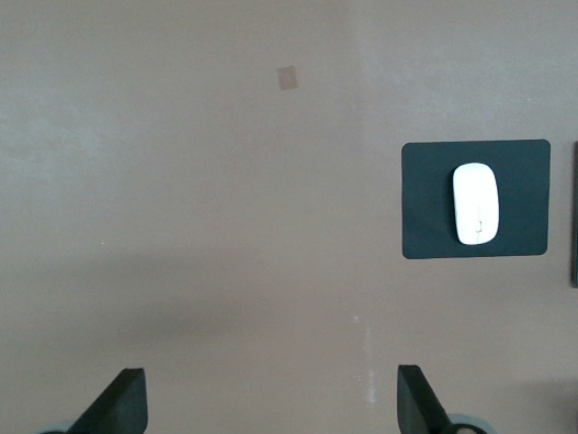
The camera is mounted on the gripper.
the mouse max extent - 11.2 cm
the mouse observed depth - 56.7 cm
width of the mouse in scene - 5.9 cm
